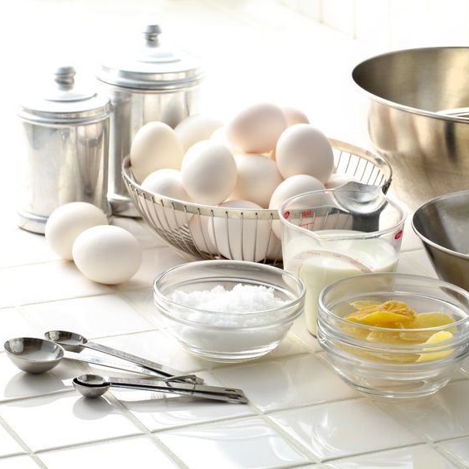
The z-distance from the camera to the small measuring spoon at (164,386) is 1072 mm.
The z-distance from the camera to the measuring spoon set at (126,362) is 1106 mm.
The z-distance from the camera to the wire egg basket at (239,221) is 1228 mm.
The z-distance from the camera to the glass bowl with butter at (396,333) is 1040 mm.
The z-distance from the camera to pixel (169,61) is 1401 mm.
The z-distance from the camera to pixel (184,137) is 1361 mm.
